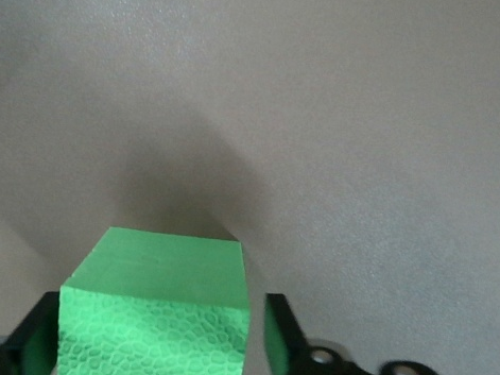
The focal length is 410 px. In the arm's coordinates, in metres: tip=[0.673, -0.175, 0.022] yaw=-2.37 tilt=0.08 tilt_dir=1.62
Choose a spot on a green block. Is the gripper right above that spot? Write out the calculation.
Green block: pixel (153, 334)
Going straight down, the gripper lands at: (164, 322)
Offset right in the picture ≈ 0.001 m
Offset up in the picture ≈ 0.016 m (as if seen from straight overhead; perspective puts the point's pixel below the landing spot)
Picture right, in the arm's axes = (cos(yaw), sin(yaw)) = (cos(-2.37), sin(-2.37)) = (-0.717, -0.697)
Picture up, in the arm's axes = (-sin(yaw), cos(yaw)) = (0.697, -0.717)
Move = offset right × picture right + offset up × picture up = 0.001 × (-0.717, -0.697) + 0.016 × (0.697, -0.717) = (0.010, -0.012) m
Target = tip + move = (0.673, -0.175) + (0.010, -0.012) = (0.683, -0.187) m
Length of the move = √(0.010² + (-0.012)²) = 0.016 m
Lined up (within 0.02 m)? 0.016 < 0.02, so yes
